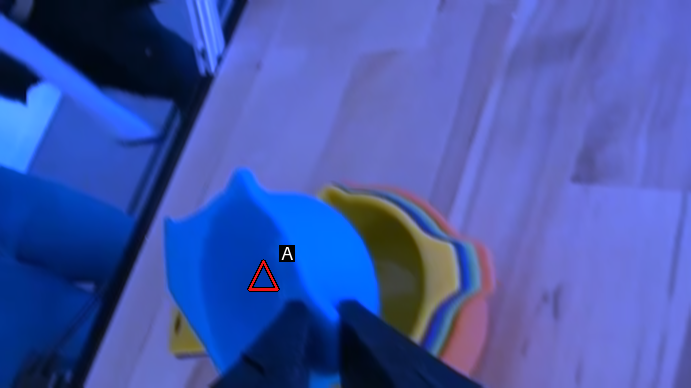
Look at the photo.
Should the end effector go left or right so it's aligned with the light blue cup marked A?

Left.

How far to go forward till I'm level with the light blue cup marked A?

0.4 inches.

